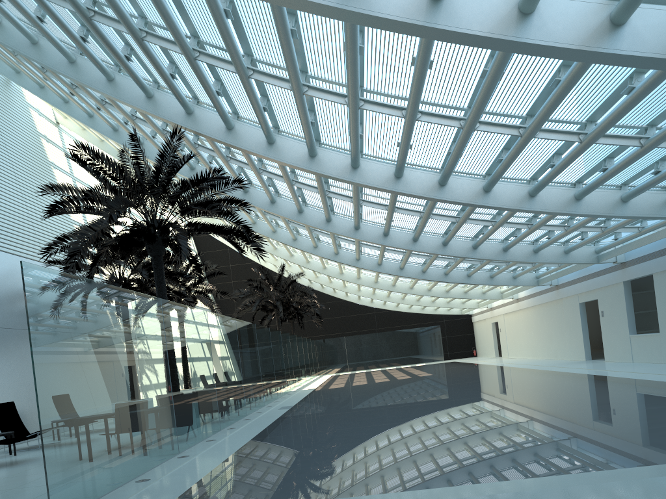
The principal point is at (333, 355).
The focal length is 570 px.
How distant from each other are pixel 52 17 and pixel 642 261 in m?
16.0

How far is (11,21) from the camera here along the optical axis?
38.4 feet

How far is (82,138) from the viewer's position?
82.2 ft

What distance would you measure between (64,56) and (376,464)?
11.7 meters

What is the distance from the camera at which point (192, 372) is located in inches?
428

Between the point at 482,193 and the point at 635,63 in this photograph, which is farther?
the point at 482,193

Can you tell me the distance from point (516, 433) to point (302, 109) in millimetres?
6491

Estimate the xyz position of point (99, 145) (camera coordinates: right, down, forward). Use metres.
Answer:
(-10.24, -9.22, 24.90)

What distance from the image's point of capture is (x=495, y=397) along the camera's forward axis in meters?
13.0

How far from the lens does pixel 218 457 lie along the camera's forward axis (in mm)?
8952

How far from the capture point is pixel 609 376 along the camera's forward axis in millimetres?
14862

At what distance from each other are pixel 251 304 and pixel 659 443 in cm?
2577

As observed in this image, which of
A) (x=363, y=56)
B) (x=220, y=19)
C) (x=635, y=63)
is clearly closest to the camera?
(x=635, y=63)

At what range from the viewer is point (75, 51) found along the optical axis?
1257 centimetres

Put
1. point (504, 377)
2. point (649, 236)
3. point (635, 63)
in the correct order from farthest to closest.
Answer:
1. point (504, 377)
2. point (649, 236)
3. point (635, 63)

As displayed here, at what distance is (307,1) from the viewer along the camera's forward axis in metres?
6.12

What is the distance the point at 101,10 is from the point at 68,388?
7430 millimetres

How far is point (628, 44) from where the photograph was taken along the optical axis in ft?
19.5

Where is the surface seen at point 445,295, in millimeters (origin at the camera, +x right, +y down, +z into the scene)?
(5979, -3180, 30219)

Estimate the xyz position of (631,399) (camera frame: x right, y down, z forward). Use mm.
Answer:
(5261, 793, 9983)

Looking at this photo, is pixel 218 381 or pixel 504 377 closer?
pixel 218 381

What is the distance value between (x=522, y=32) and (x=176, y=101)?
867 centimetres

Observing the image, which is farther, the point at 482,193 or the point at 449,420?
the point at 482,193
